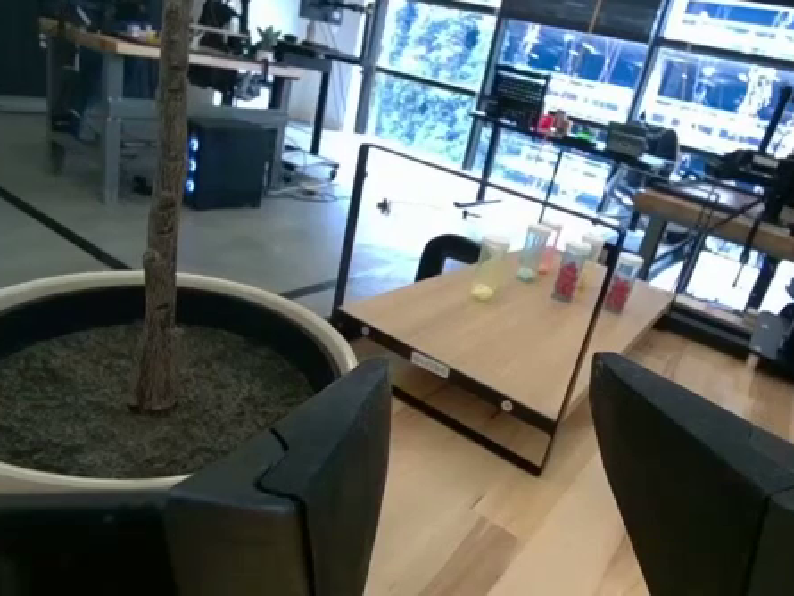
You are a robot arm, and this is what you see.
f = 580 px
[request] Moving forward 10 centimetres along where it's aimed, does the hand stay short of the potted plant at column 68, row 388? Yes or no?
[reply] No.
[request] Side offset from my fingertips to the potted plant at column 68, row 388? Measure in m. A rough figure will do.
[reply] left: 0.13
